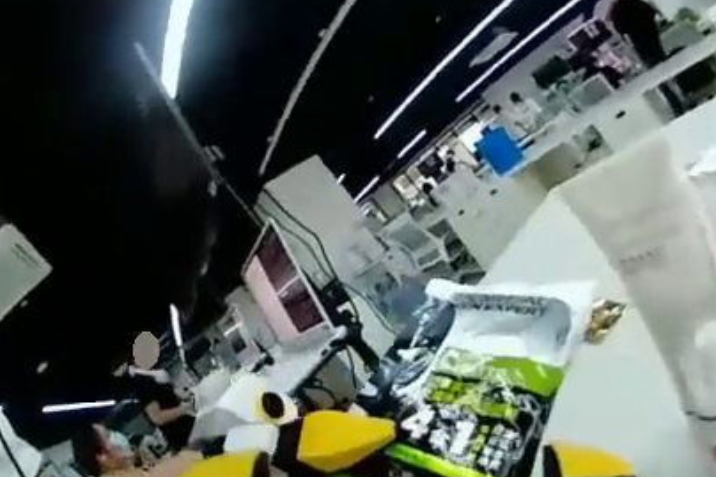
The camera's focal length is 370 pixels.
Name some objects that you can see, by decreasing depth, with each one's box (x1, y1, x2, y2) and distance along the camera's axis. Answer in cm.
1. computer monitor: [532, 55, 571, 90]; 415.5 cm
2. office chair: [381, 213, 450, 273]; 375.6 cm
3. computer monitor: [567, 20, 611, 53]; 337.5 cm
4. blue box: [477, 128, 523, 176]; 282.7 cm
5. computer monitor: [243, 222, 330, 346]; 73.4 cm
6. gold foil wrapper: [585, 300, 627, 344]; 37.5 cm

